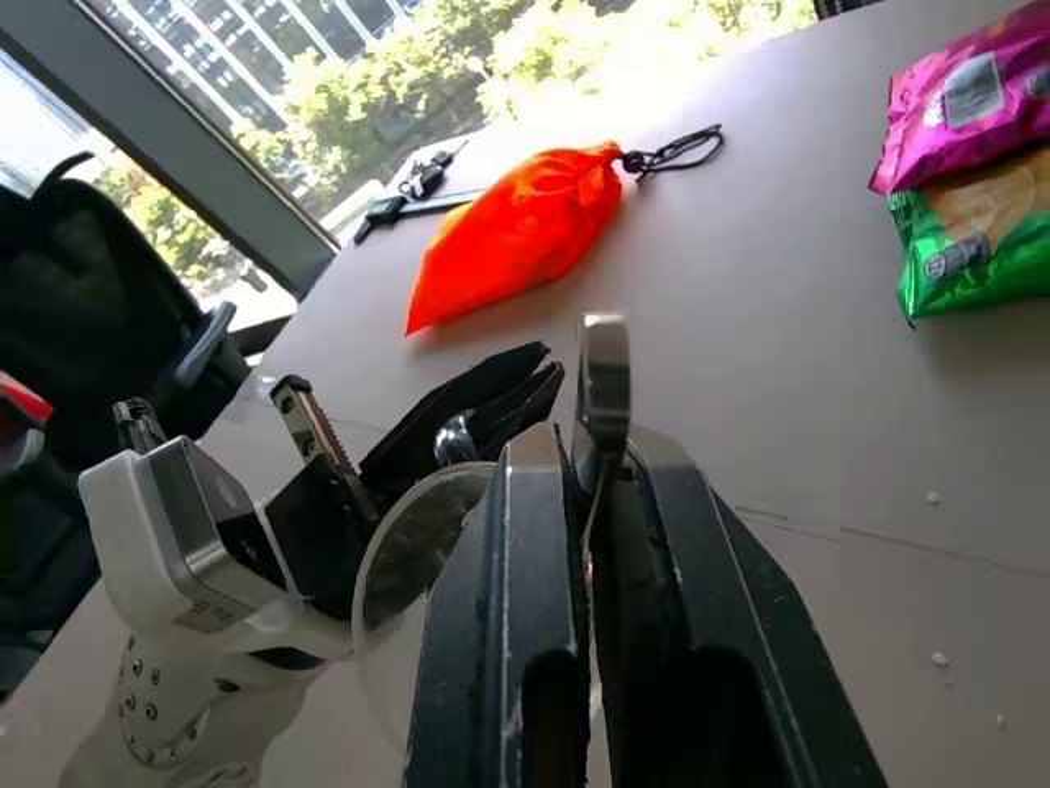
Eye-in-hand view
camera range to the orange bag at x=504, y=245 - 47.8 cm.
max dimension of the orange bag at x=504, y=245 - 19.6 cm.
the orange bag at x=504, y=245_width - 8.0 cm.
